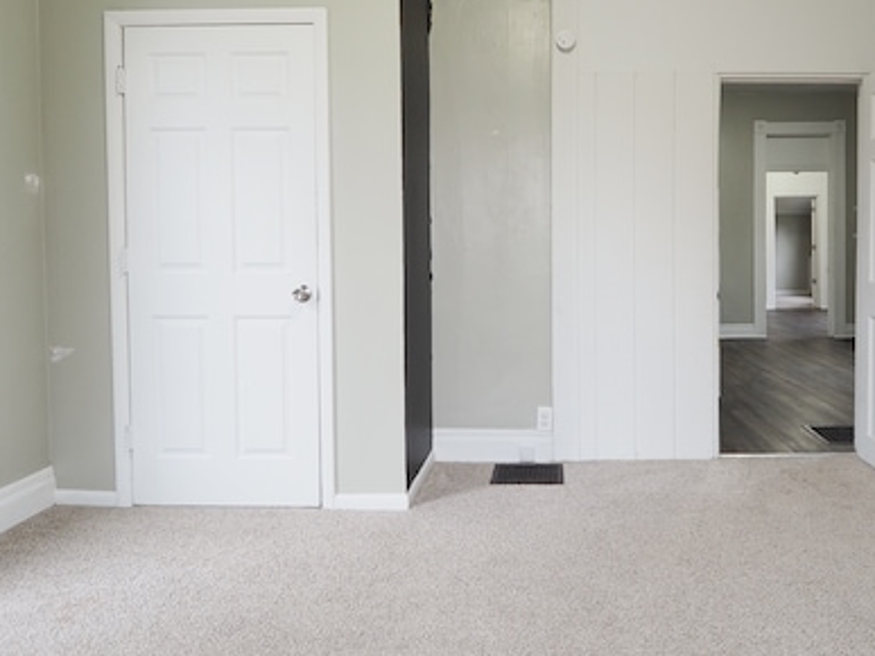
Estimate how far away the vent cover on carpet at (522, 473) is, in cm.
319.9
